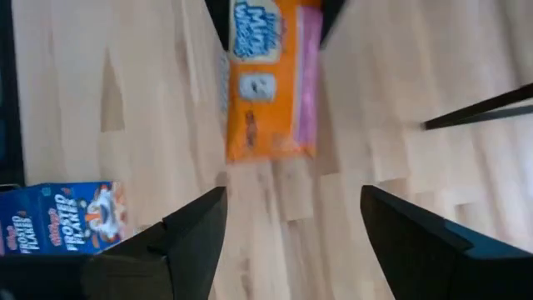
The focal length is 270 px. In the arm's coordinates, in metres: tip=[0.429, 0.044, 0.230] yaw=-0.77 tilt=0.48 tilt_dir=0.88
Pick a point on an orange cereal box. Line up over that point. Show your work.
Orange cereal box: pixel (275, 25)
Spot straight below the gripper: (288, 186)
Gap right in the image ≈ -0.008 m
Gap up in the image ≈ 0.062 m
Image right, in the arm's axes = (cos(yaw), sin(yaw)) = (cos(-0.77), sin(-0.77)) = (0.718, -0.696)
Image up, in the arm's axes = (-sin(yaw), cos(yaw)) = (0.696, 0.718)
Move = gap right · image right + gap up · image up = -0.008 · (0.718, -0.696) + 0.062 · (0.696, 0.718) = (0.037, 0.050) m
Target = tip + move = (0.429, 0.044) + (0.037, 0.050) = (0.466, 0.094) m
Length of the move = √(0.037² + 0.050²) = 0.062 m
Lined up before the move (within 0.02 m)? 0.062 ≥ 0.02, so no
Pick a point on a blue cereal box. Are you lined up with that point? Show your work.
Blue cereal box: pixel (62, 217)
Spot straight below the gripper: (288, 186)
Gap right in the image ≈ -0.207 m
Gap up in the image ≈ -0.028 m
Image right, in the arm's axes = (cos(yaw), sin(yaw)) = (cos(-0.77), sin(-0.77)) = (0.718, -0.696)
Image up, in the arm's axes = (-sin(yaw), cos(yaw)) = (0.696, 0.718)
Move = gap right · image right + gap up · image up = -0.207 · (0.718, -0.696) + (-0.028) · (0.696, 0.718) = (-0.168, 0.124) m
Target = tip + move = (0.429, 0.044) + (-0.168, 0.124) = (0.261, 0.168) m
Length of the move = √((-0.168)² + 0.124²) = 0.209 m
Lined up (within 0.02 m)? 0.209 ≥ 0.02, so no
